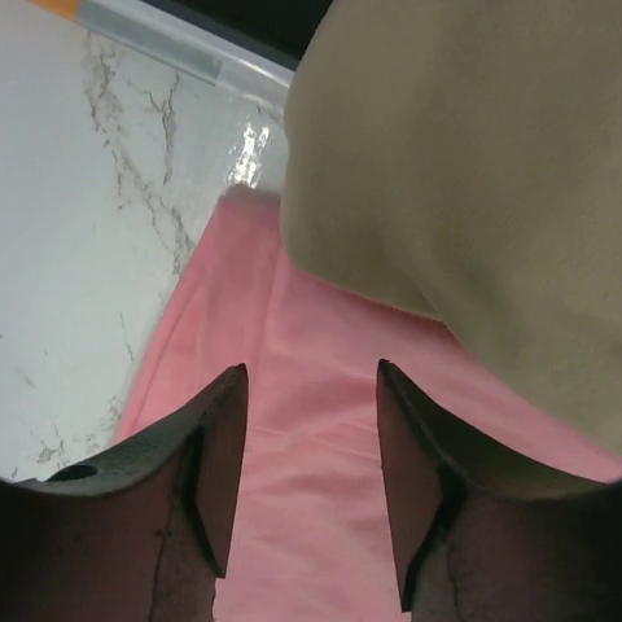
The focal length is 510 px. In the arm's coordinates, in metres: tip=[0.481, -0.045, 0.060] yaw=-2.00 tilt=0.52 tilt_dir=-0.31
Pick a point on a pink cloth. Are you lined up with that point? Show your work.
Pink cloth: pixel (310, 550)
Going straight down, the gripper lands at: (319, 321)
Offset right in the image ≈ -0.005 m
Offset up in the image ≈ -0.119 m
Image right, in the arm's axes = (cos(yaw), sin(yaw)) = (cos(-2.00), sin(-2.00)) = (-0.416, -0.909)
Image up, in the arm's axes = (-sin(yaw), cos(yaw)) = (0.909, -0.416)
Move = offset right × image right + offset up × image up = -0.005 × (-0.416, -0.909) + (-0.119) × (0.909, -0.416) = (-0.106, 0.054) m
Target = tip + move = (0.481, -0.045) + (-0.106, 0.054) = (0.375, 0.009) m
Distance to move = √((-0.106)² + 0.054²) = 0.119 m
Lined up (within 0.02 m)? 0.119 ≥ 0.02, so no
